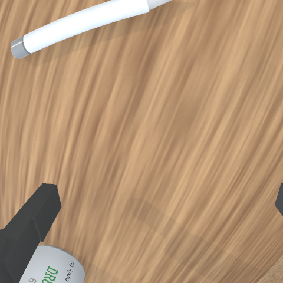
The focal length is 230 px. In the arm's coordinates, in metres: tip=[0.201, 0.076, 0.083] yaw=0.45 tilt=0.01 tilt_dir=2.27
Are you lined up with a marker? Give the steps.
Marker: pixel (81, 24)
Where the gripper would land: (168, 162)
Gap right in the picture ≈ -0.044 m
Gap up in the picture ≈ 0.078 m
Picture right, in the arm's axes = (cos(yaw), sin(yaw)) = (cos(0.45), sin(0.45)) = (0.900, 0.435)
Picture up, in the arm's axes = (-sin(yaw), cos(yaw)) = (-0.435, 0.900)
Move = gap right × picture right + gap up × picture up = -0.044 × (0.900, 0.435) + 0.078 × (-0.435, 0.900) = (-0.074, 0.051) m
New position = tip + move = (0.201, 0.076) + (-0.074, 0.051) = (0.127, 0.127) m
Distance to move = √((-0.074)² + 0.051²) = 0.090 m
Lined up (within 0.02 m)? 0.090 ≥ 0.02, so no
